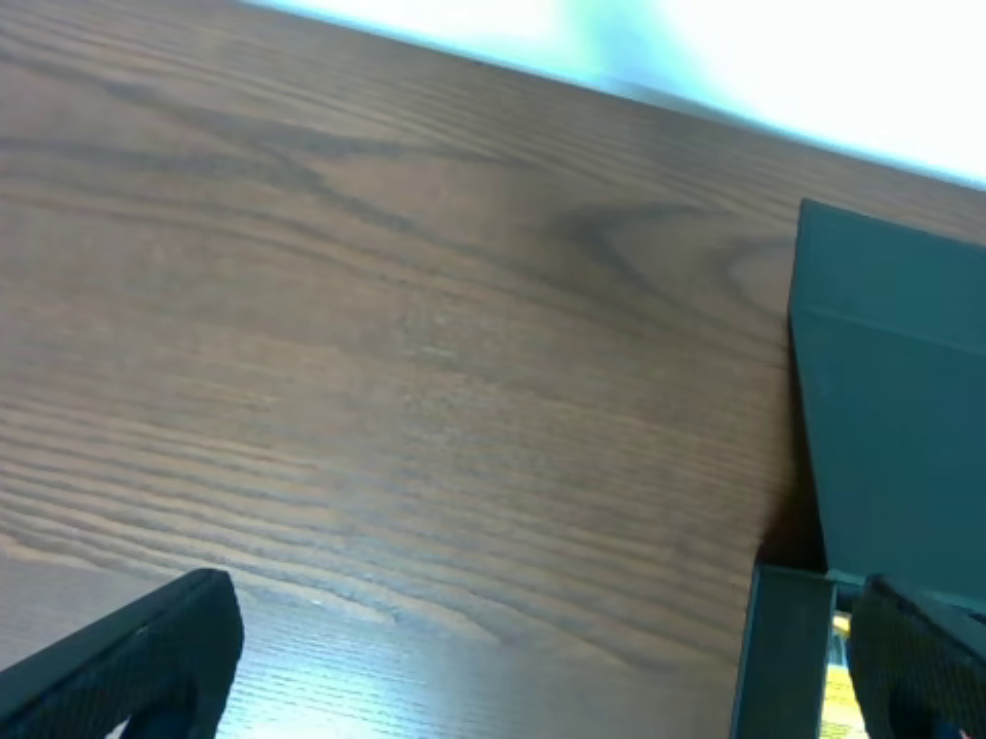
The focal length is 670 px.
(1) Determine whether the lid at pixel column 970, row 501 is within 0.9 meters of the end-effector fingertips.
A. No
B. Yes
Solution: B
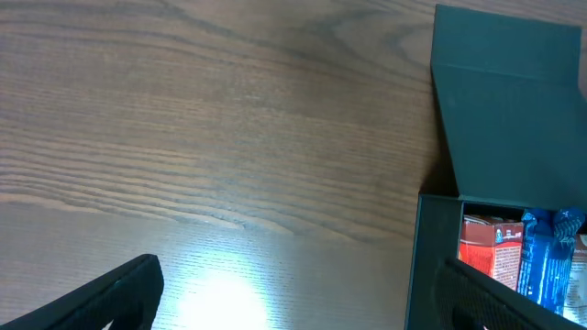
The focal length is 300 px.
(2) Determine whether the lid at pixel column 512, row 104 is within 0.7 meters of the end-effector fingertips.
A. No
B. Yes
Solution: B
